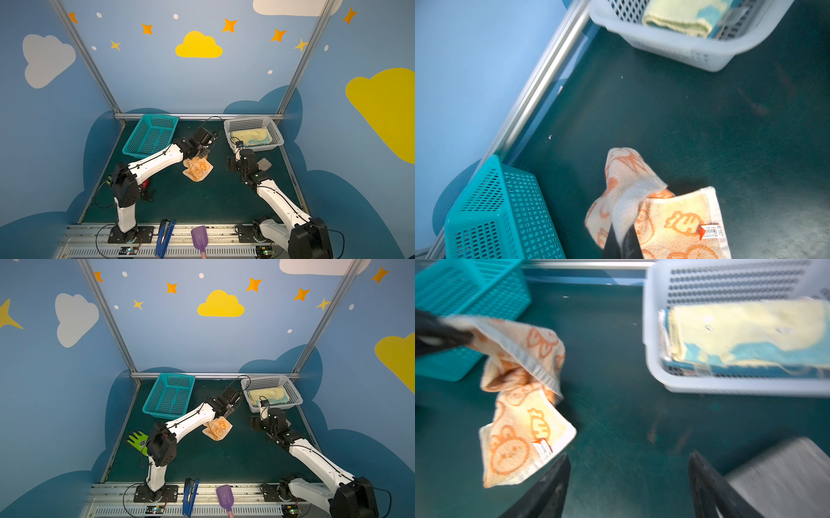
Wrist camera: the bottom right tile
lateral gap from the gripper to the white basket at (x=648, y=325)	4 cm to the right.
the pale-yellow folded towel at (x=740, y=324) offset above or below gripper aim (wrist camera)	5 cm up.
the white basket at (x=648, y=325) vert. offset from the tool axis, wrist cam	6 cm up.
jaw tips to the pale-yellow folded towel at (x=740, y=324) forward along the gripper's pointing direction	21 cm.
jaws-to-grey block at (x=785, y=479) translation	20 cm to the right, 9 cm down, 4 cm forward.
required lateral move for the pale-yellow folded towel at (x=740, y=324)	Right.
camera-to-white basket at (x=648, y=325) distance	21 cm.
